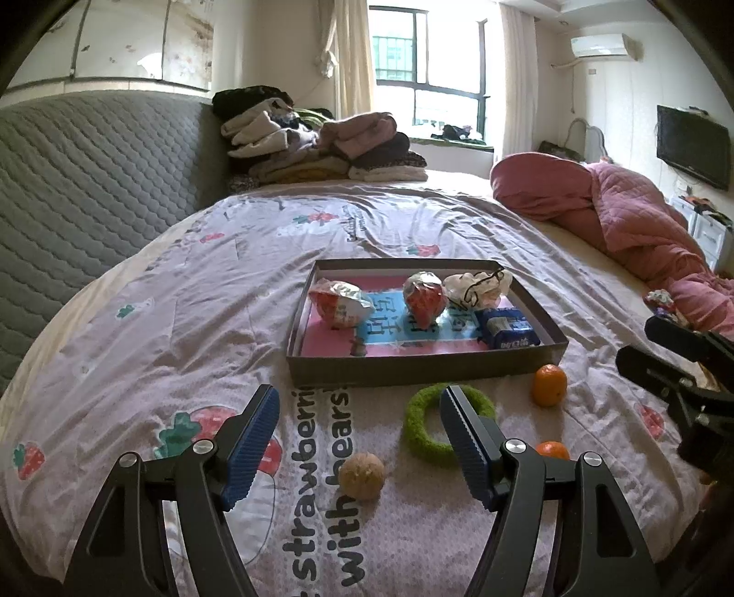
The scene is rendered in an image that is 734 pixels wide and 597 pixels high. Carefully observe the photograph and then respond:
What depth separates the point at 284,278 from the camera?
43.4 cm

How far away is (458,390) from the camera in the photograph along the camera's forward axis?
0.109 meters

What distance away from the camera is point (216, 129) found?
1045 millimetres

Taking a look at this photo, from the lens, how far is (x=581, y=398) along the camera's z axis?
0.737ft

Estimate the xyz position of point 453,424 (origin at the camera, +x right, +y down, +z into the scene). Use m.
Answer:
(0.035, 0.041, 0.098)

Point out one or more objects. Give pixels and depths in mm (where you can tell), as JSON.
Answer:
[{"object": "tan ball", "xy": [363, 475], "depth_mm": 167}, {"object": "green ring", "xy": [425, 436]}, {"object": "pink quilt", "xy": [610, 221]}, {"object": "blue packet", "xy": [505, 329], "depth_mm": 286}, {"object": "shallow brown tray", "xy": [427, 365], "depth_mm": 253}]

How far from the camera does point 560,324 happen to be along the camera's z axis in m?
0.328

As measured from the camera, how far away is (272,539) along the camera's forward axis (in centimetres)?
14.0

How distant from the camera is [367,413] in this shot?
235 mm

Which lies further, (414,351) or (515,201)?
(515,201)

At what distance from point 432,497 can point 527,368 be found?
17.3cm

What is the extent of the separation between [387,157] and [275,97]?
690mm

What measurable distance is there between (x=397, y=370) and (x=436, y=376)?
3.9 cm

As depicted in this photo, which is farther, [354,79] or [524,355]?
[354,79]

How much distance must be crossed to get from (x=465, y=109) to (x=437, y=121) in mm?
443

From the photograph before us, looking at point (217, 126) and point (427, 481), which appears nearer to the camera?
point (427, 481)

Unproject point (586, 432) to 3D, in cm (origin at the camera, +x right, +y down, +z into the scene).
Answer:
(21.6, 11.3, 19.2)

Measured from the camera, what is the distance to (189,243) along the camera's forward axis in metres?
0.569
